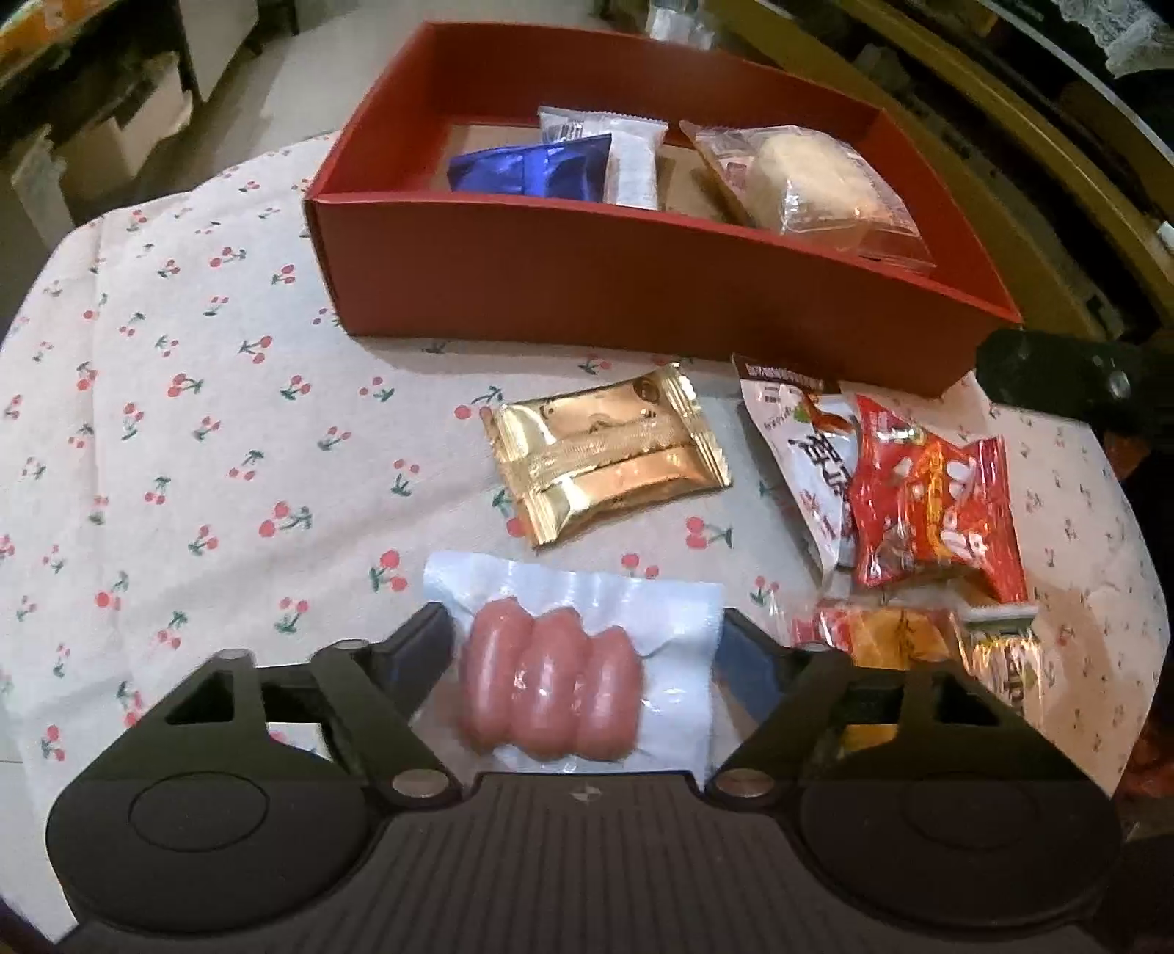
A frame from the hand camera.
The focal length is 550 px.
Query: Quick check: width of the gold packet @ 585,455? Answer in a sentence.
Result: The gold packet @ 585,455 is roughly 4.4 centimeters across.
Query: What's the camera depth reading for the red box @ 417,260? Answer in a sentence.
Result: The depth of the red box @ 417,260 is 16.1 centimeters.
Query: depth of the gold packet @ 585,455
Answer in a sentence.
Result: In this image, the depth of the gold packet @ 585,455 is roughly 18.2 centimeters.
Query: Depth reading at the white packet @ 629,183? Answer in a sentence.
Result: The white packet @ 629,183 sits 22.2 centimeters from the camera.
